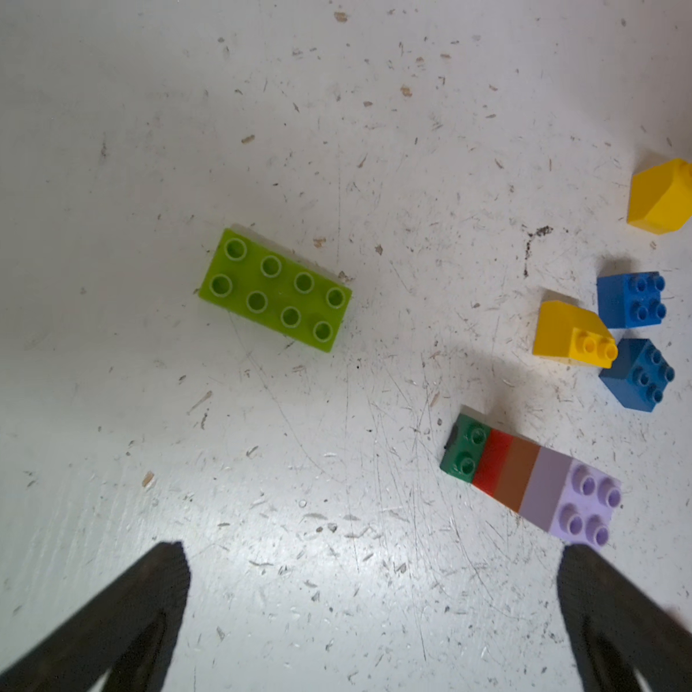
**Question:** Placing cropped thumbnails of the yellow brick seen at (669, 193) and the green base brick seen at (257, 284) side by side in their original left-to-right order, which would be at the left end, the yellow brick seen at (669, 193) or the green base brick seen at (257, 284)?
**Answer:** The green base brick.

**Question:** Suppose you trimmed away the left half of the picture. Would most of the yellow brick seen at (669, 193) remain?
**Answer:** Yes.

